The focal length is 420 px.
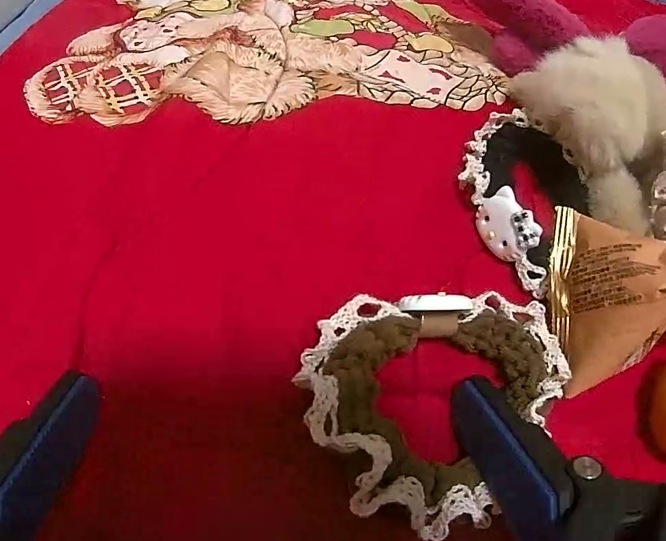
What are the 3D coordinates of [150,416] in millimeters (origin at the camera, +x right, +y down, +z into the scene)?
(-43, 36, 92)

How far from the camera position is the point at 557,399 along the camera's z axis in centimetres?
10.7

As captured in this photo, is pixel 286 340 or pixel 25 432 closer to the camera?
pixel 25 432

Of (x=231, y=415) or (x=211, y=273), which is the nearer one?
(x=231, y=415)

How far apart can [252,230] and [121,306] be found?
1.79 inches

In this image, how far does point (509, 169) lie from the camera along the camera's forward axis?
0.490 feet

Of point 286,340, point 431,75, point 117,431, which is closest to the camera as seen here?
point 117,431

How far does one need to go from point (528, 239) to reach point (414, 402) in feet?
0.199

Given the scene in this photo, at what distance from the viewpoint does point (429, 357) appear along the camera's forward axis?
0.368ft

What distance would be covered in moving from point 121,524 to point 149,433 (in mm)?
24

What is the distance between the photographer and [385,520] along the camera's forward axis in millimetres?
85

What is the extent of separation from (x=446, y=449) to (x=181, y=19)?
26.9 centimetres

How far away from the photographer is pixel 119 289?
0.110m

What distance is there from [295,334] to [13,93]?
203mm

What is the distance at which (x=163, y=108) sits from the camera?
158 millimetres

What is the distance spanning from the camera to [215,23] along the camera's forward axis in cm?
21.8

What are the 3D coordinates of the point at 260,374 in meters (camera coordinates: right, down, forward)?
(-0.018, 0.026, 0.103)

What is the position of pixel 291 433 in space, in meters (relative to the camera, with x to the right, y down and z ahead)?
(-0.009, 0.039, 0.095)

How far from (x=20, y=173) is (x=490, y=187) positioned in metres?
0.179

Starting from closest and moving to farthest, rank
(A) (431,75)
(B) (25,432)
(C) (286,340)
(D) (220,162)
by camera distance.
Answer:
(B) (25,432) → (C) (286,340) → (D) (220,162) → (A) (431,75)

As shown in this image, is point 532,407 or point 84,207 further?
point 84,207

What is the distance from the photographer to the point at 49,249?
0.114 m

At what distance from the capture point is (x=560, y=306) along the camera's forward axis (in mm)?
115
